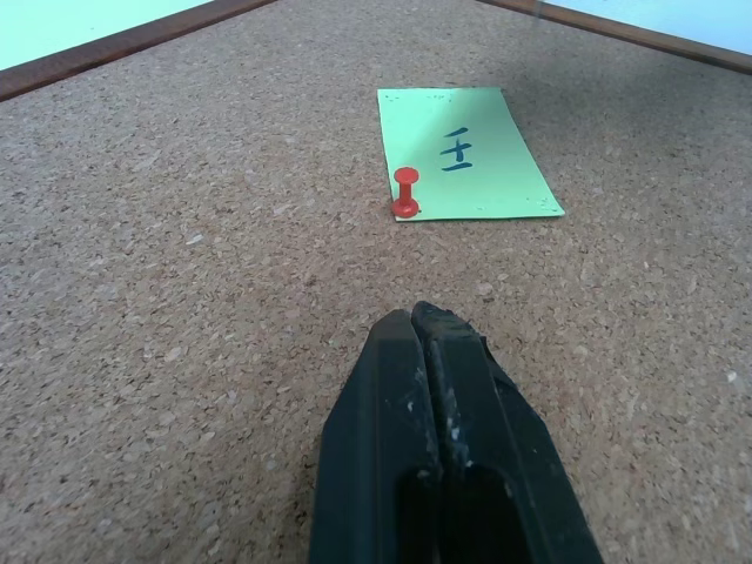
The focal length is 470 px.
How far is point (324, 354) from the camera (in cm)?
10.5
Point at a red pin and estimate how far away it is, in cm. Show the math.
Position in the image: (405, 192)
Opposite edges: (405, 167), (405, 217)
Apparent size = 217 − 167 = 50 px
Physical size ≈ 1.5 cm
Distance from the camera = focal length × physical size ÷ apparent size = 470 × 1.5 ÷ 50 = 14.1 cm
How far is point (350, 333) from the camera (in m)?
0.109
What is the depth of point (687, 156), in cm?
16.6
